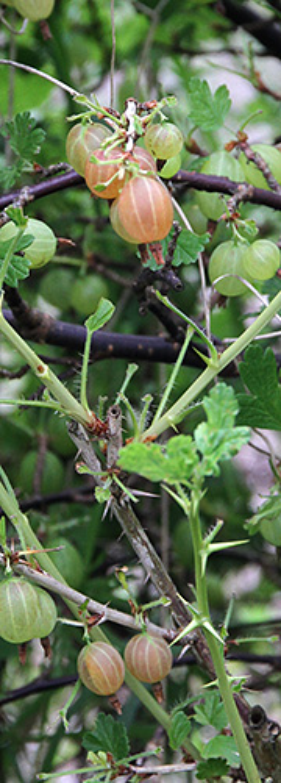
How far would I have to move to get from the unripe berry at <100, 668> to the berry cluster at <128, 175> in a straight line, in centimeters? Approx. 14.3 centimeters.
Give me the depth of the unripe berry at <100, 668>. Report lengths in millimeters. Approx. 400 millimeters.
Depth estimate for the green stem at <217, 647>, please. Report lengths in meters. Approx. 0.351 meters.
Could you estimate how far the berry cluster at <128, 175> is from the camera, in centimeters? Approx. 36.2 centimeters.
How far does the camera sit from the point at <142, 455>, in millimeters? Approx. 301 millimeters.
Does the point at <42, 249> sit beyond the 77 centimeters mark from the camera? No.
